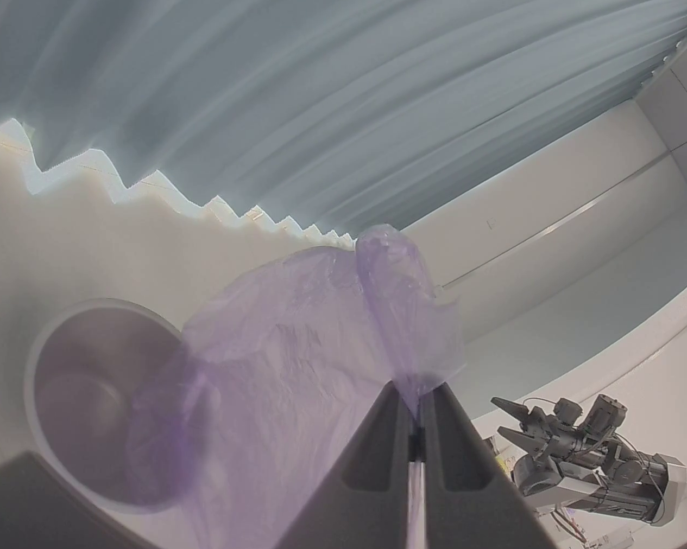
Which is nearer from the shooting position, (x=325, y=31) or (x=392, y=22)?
(x=325, y=31)

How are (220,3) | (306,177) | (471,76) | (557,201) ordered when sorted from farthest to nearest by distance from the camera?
(557,201) > (306,177) > (471,76) > (220,3)

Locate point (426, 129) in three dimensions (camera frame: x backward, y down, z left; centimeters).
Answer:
(-91.1, -53.3, -29.0)

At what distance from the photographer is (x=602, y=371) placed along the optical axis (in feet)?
2.699

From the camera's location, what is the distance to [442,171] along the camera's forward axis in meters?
1.324

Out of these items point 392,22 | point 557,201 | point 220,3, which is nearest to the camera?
point 220,3

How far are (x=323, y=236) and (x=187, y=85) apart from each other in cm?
108.4

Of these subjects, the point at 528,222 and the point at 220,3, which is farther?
the point at 528,222

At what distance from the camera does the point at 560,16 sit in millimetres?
437

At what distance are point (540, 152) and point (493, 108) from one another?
1.155m

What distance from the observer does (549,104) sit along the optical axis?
0.974m

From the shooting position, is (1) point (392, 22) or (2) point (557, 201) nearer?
(1) point (392, 22)

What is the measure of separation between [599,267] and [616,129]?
46.24 inches

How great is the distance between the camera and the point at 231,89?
1.516 feet

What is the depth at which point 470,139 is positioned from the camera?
3.557 ft

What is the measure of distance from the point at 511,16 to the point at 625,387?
254.0cm

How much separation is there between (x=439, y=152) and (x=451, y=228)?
999 millimetres

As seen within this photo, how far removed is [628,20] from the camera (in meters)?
0.425

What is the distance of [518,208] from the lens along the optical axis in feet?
5.857

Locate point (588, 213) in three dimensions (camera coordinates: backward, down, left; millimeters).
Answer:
(-1573, -422, -1844)

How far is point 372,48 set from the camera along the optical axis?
1.669ft

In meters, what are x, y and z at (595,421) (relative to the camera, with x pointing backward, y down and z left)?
(-0.301, 0.248, -0.367)

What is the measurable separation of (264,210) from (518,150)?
157.5 cm
